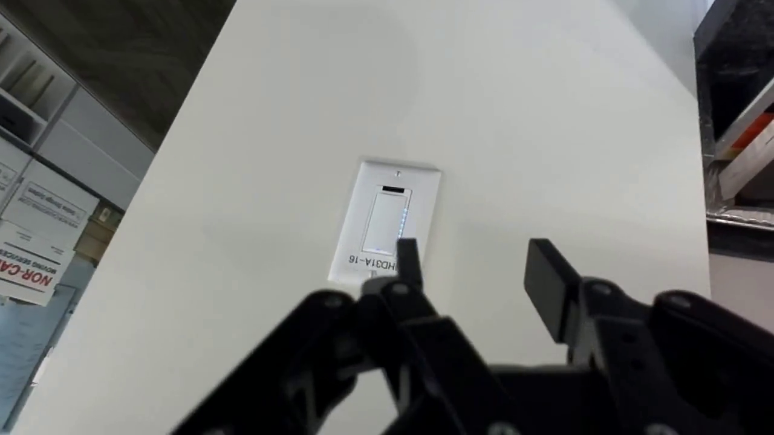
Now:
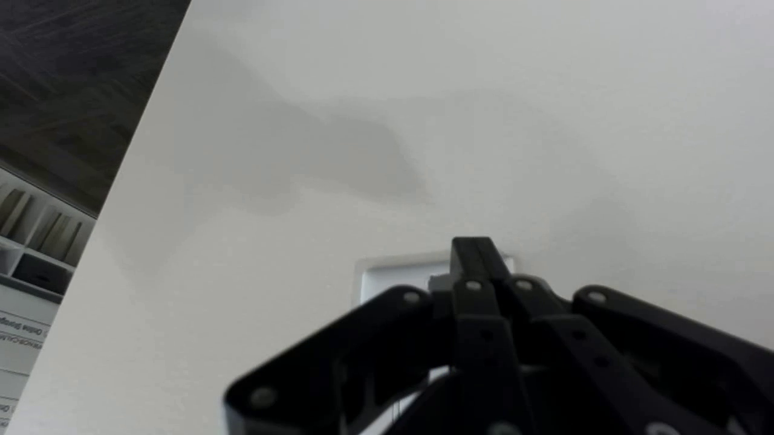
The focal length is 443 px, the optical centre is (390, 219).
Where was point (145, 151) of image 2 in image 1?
[227, 52]
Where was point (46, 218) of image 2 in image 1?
[20, 63]
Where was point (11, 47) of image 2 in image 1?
out of view
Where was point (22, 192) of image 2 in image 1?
[0, 29]
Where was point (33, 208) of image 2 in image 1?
[9, 50]
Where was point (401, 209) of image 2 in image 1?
[390, 133]
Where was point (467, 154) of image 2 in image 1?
[434, 112]
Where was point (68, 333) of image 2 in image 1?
[173, 156]
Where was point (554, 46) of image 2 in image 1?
[501, 63]
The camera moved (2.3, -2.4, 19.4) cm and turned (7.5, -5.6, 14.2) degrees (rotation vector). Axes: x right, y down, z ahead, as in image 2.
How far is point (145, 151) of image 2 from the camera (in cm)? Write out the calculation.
Same point in image 1: (227, 52)
Lens distortion: small
Corrected for the turn = (227, 52) rotated by (-7.5, 5.6, -14.2) degrees = (252, 156)
Parallax in x = 252 - 145 = 107 px
Pixels from centre = 252 - 390 = -138 px
Depth = (focal length * move right - pixels from centre * move ahead) / parallax = (443 * 2.3 - (-138) * 19.4) / 107 = (1018.9 - (-2677.2)) / 107 = 3696.1 / 107 = 34.5 cm
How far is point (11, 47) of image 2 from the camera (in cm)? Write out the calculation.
Same point in image 1: out of view, so can't triangulate
Depth ≈ 138.7 cm
